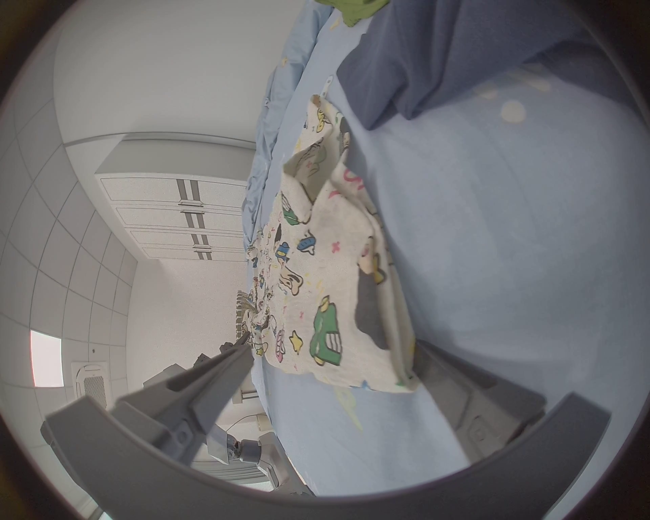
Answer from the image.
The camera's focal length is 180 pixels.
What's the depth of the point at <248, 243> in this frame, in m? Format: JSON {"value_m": 1.168}
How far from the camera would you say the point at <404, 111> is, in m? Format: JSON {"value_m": 0.069}
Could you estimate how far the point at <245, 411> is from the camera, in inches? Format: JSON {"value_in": 97.0}
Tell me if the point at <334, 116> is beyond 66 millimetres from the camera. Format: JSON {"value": true}
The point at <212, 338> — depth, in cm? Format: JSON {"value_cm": 274.4}
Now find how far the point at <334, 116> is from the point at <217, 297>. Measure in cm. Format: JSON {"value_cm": 325.8}
